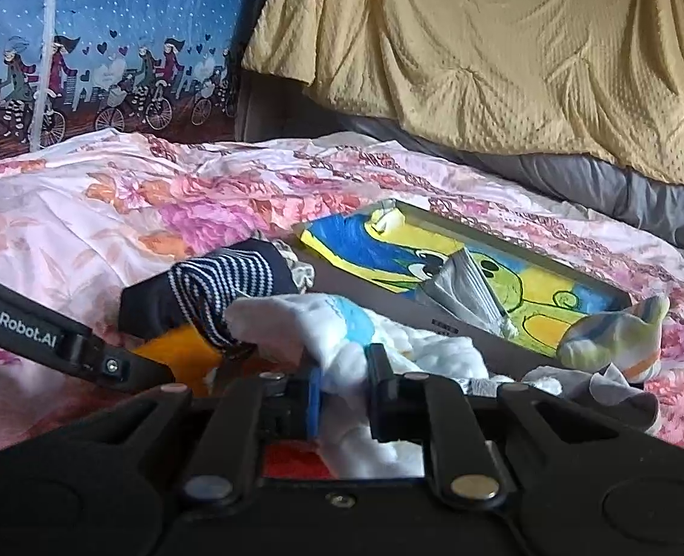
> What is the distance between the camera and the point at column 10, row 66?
30.1 inches or so.
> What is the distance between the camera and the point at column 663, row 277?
23.7 inches or so.
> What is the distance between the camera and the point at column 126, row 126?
44.6 inches or so.
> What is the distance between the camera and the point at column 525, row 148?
40.2 inches or so.
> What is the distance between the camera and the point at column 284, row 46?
50.7 inches or so.
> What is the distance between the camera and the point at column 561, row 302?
18.3 inches or so.
